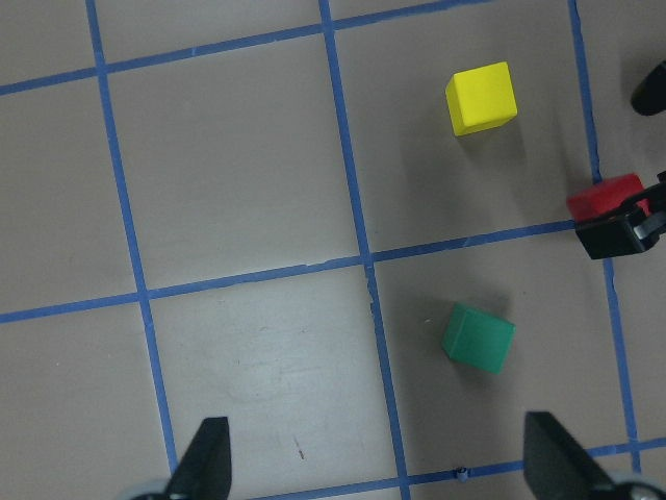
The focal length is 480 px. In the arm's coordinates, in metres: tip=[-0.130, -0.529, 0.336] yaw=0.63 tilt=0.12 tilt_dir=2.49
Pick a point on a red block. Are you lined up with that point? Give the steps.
Red block: pixel (607, 195)
Going straight down, the gripper lands at: (362, 307)
Offset right in the image ≈ 0.221 m
Offset up in the image ≈ 0.103 m
Image right, in the arm's axes = (cos(yaw), sin(yaw)) = (cos(0.63), sin(0.63)) = (0.808, 0.589)
Image up, in the arm's axes = (-sin(yaw), cos(yaw)) = (-0.589, 0.808)
Move = offset right × image right + offset up × image up = 0.221 × (0.808, 0.589) + 0.103 × (-0.589, 0.808) = (0.118, 0.213) m
New position = tip + move = (-0.130, -0.529) + (0.118, 0.213) = (-0.012, -0.316) m
Distance to move = √(0.118² + 0.213²) = 0.244 m
Lined up (within 0.02 m)? 0.244 ≥ 0.02, so no
